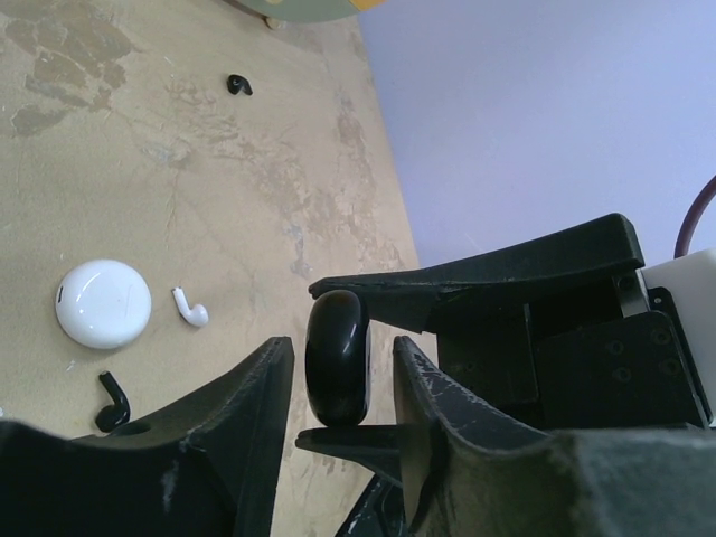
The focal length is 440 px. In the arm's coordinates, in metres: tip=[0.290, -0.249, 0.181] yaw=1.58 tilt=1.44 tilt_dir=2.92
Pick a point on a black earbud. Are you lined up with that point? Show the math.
Black earbud: pixel (116, 402)
Going straight down, the gripper lands at: (62, 396)
Gap right in the image: about 0.025 m
Gap up in the image: about 0.001 m
Image right, in the arm's axes = (cos(yaw), sin(yaw)) = (cos(1.58), sin(1.58)) = (-0.009, 1.000)
Image up, in the arm's axes = (-sin(yaw), cos(yaw)) = (-1.000, -0.009)
Move = gap right * image right + gap up * image up = 0.025 * (-0.009, 1.000) + 0.001 * (-1.000, -0.009) = (-0.001, 0.025) m
Goal = tip + move = (0.290, -0.249) + (-0.001, 0.025) = (0.289, -0.224) m
Length of the move = sqrt((-0.001)^2 + 0.025^2) = 0.025 m
Lined up (within 0.02 m)? 0.025 >= 0.02, so no
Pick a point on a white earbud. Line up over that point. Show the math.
White earbud: pixel (196, 316)
Going straight down, the gripper lands at: (62, 396)
Gap right in the image: about 0.066 m
Gap up in the image: about 0.065 m
Image right, in the arm's axes = (cos(yaw), sin(yaw)) = (cos(1.58), sin(1.58)) = (-0.009, 1.000)
Image up, in the arm's axes = (-sin(yaw), cos(yaw)) = (-1.000, -0.009)
Move = gap right * image right + gap up * image up = 0.066 * (-0.009, 1.000) + 0.065 * (-1.000, -0.009) = (-0.066, 0.065) m
Goal = tip + move = (0.290, -0.249) + (-0.066, 0.065) = (0.224, -0.184) m
Length of the move = sqrt((-0.066)^2 + 0.065^2) = 0.093 m
Lined up already (within 0.02 m)? 0.093 >= 0.02, so no
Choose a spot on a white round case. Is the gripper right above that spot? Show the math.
White round case: pixel (104, 303)
Going straight down, the gripper lands at: (62, 396)
Gap right in the image: about -0.004 m
Gap up in the image: about 0.046 m
Image right, in the arm's axes = (cos(yaw), sin(yaw)) = (cos(1.58), sin(1.58)) = (-0.009, 1.000)
Image up, in the arm's axes = (-sin(yaw), cos(yaw)) = (-1.000, -0.009)
Move = gap right * image right + gap up * image up = -0.004 * (-0.009, 1.000) + 0.046 * (-1.000, -0.009) = (-0.046, -0.004) m
Goal = tip + move = (0.290, -0.249) + (-0.046, -0.004) = (0.244, -0.253) m
Length of the move = sqrt((-0.046)^2 + (-0.004)^2) = 0.046 m
Lined up (within 0.02 m)? 0.046 >= 0.02, so no
